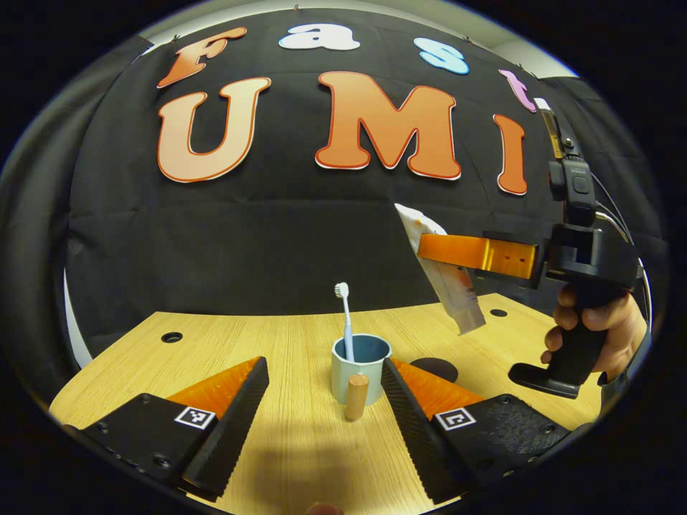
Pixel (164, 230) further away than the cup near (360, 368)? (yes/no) Yes.
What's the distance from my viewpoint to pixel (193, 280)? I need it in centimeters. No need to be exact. 52 centimeters.
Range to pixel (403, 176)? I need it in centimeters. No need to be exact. 52 centimeters.
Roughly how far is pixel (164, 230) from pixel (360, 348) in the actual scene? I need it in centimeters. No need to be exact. 56 centimeters.
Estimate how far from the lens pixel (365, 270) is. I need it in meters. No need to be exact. 0.59 meters.
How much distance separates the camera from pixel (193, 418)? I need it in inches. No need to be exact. 2 inches.
